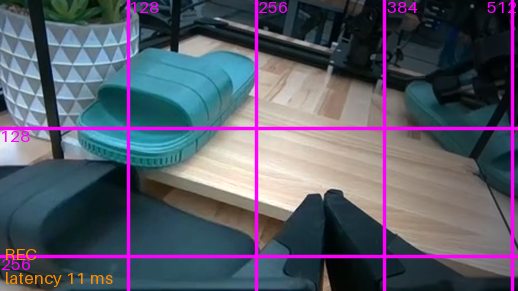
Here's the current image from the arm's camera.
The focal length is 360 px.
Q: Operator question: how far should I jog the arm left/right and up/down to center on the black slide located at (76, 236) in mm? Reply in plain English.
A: Move the gripper 152 millimetres to the left and 82 millimetres down.
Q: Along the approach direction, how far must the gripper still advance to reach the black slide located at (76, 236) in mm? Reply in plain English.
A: 105 millimetres in the pointing direction.
